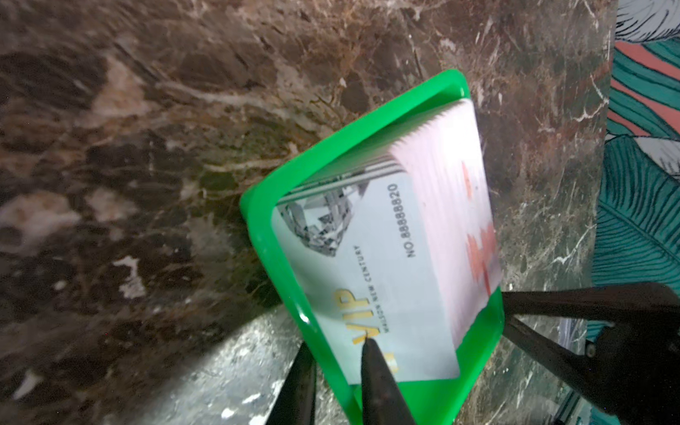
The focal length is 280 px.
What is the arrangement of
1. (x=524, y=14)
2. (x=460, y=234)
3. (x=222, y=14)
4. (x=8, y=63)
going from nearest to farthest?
(x=8, y=63) < (x=222, y=14) < (x=460, y=234) < (x=524, y=14)

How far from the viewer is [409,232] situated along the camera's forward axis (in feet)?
0.283

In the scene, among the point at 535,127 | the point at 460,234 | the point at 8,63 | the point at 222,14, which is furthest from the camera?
the point at 535,127

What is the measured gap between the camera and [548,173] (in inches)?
11.52

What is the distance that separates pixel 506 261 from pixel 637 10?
506mm

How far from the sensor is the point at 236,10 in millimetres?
88

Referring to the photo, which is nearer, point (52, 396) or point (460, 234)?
point (52, 396)

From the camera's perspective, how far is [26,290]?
6.9cm

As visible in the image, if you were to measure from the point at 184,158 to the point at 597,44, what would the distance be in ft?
1.627

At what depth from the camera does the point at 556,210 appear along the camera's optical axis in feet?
1.050

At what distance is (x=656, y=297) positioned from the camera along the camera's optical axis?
130mm

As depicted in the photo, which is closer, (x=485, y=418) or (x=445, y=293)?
(x=445, y=293)

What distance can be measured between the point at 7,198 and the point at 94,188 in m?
0.016

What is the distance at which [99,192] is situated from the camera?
2.94 inches

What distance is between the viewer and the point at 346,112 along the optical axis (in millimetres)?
122

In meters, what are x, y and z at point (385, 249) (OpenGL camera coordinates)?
(0.014, -0.011, -0.090)

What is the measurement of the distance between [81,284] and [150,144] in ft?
0.130

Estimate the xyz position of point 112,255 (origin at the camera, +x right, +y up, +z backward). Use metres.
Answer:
(-0.064, -0.011, -0.079)

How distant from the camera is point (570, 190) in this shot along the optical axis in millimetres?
345

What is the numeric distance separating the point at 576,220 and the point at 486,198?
35.7cm

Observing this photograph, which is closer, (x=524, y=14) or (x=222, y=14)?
(x=222, y=14)

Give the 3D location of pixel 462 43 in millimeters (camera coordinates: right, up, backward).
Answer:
(76, 98, -170)
